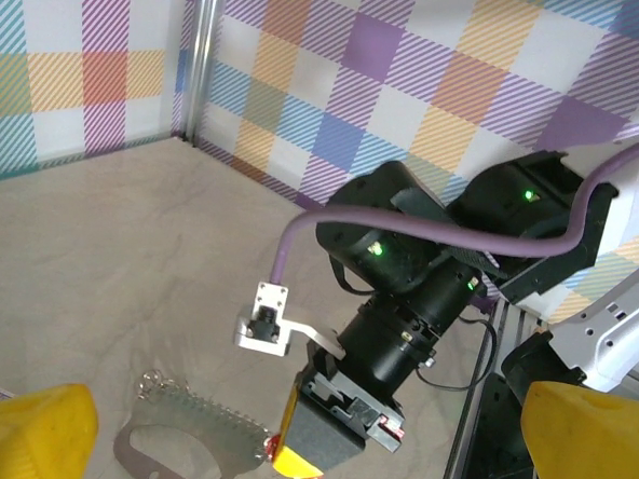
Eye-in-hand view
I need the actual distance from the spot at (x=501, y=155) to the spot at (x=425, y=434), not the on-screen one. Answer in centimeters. Approximately 44.8 centimeters.
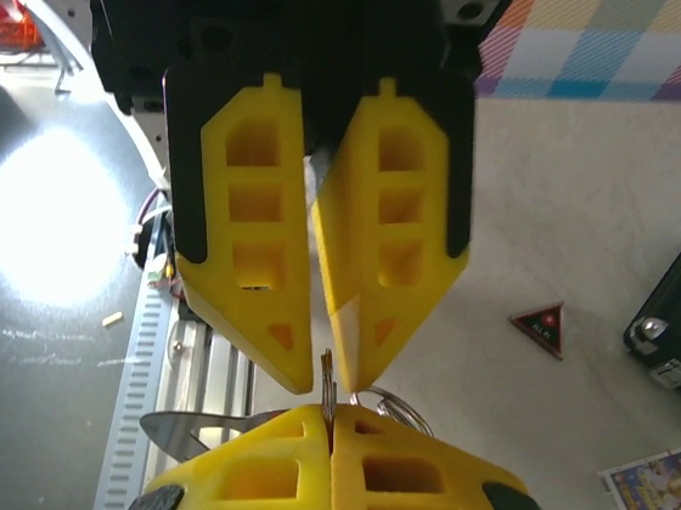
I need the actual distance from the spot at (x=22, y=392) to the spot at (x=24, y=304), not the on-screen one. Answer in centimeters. Approximately 10.1 centimeters.
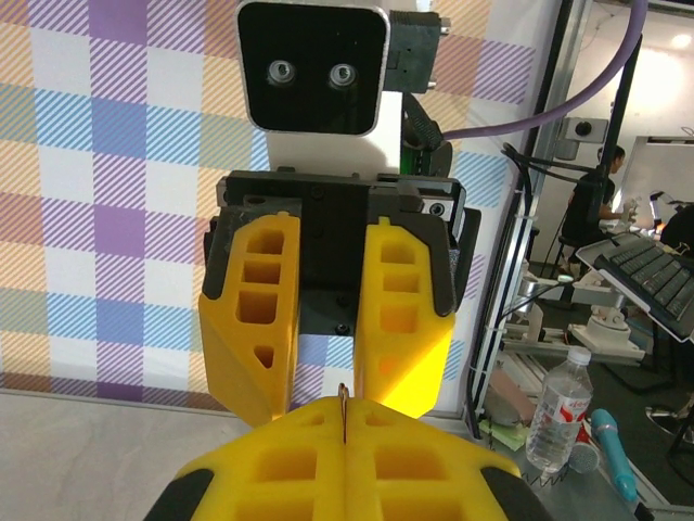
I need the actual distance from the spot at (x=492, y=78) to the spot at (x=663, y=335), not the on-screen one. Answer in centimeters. Approximately 312.9 centimeters.
